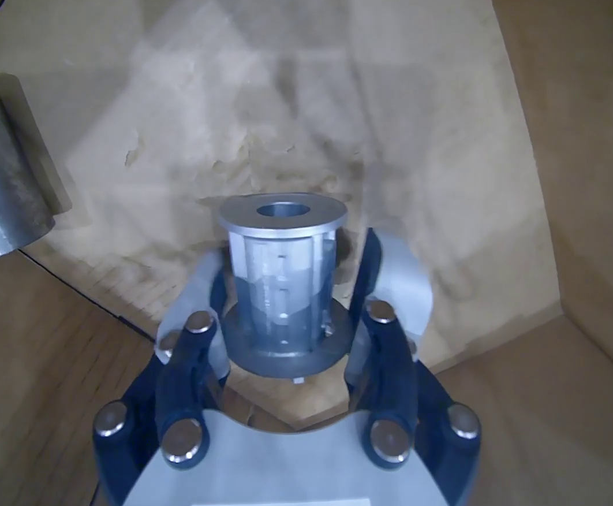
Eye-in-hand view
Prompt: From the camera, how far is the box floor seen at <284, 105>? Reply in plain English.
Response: I'd say 4.1 inches.

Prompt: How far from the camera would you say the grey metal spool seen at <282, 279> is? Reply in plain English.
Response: Depth: 3.5 inches.

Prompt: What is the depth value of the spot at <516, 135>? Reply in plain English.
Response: Approximately 4.5 inches.

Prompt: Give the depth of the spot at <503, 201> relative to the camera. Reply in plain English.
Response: Approximately 5.2 inches.

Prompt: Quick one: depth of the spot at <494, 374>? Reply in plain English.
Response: Estimated at 6.9 inches.

